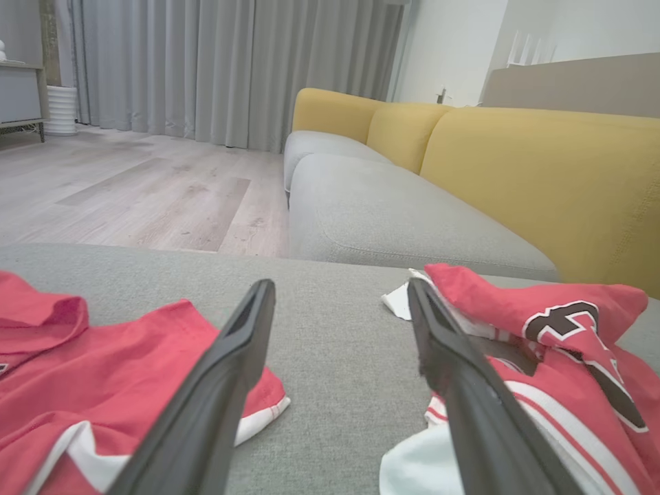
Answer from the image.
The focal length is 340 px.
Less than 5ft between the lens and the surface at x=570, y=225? yes
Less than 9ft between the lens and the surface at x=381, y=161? yes
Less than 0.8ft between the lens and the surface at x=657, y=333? no
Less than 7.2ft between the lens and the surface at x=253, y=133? no
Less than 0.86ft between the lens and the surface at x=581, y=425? yes
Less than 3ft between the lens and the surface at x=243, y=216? no
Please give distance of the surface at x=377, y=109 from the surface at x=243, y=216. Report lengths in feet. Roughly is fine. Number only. 5
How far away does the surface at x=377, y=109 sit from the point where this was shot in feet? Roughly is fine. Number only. 9
